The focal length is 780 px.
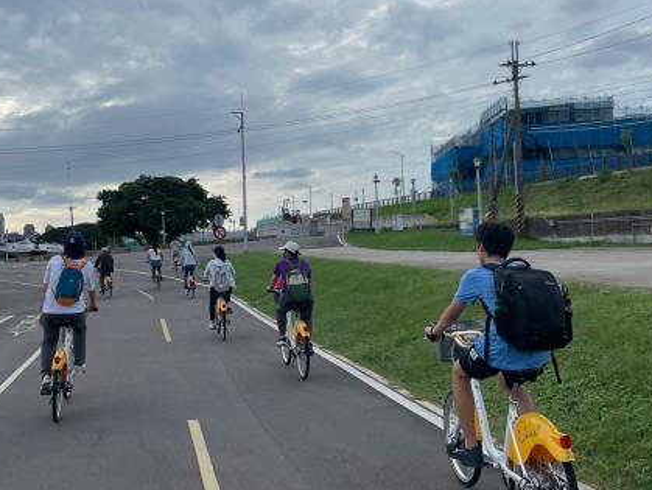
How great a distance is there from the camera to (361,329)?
16.0 m

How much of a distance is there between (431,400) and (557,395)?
1.45 m

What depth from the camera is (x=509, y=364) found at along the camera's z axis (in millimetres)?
4979

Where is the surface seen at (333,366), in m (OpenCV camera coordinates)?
(0.11, 1.86, 12.18)

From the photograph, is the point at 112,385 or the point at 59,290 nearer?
the point at 59,290

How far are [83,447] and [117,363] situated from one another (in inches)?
219

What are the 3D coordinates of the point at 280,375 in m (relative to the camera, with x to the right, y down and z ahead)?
(-0.65, 1.88, 11.32)

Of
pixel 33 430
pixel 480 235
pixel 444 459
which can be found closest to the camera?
pixel 480 235

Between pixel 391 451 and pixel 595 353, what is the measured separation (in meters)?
3.60

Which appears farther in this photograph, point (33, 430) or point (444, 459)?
point (33, 430)

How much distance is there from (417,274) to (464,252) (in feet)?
54.8

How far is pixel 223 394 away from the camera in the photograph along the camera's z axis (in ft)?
32.7

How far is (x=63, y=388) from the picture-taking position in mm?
8795

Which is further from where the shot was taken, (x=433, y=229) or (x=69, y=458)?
(x=433, y=229)

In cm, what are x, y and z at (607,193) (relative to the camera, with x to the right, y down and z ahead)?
(1763, -326, 5074)

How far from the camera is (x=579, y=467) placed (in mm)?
6494

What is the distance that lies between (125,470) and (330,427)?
231cm

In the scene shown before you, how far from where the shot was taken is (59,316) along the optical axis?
29.3 feet

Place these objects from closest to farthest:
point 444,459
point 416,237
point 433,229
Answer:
point 444,459 → point 416,237 → point 433,229

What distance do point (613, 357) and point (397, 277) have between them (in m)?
12.7

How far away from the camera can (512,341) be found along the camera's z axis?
470 cm

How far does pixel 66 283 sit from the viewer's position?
8.86m

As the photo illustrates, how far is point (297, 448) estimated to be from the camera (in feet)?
23.8
